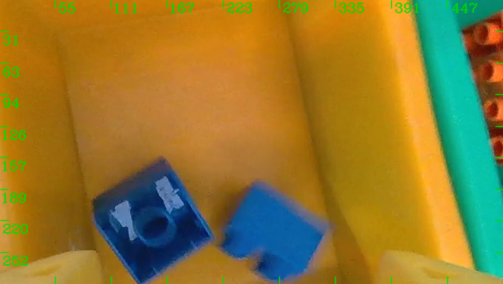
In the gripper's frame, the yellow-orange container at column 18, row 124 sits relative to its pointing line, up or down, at 2.2 cm up.
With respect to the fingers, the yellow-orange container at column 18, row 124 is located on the left.
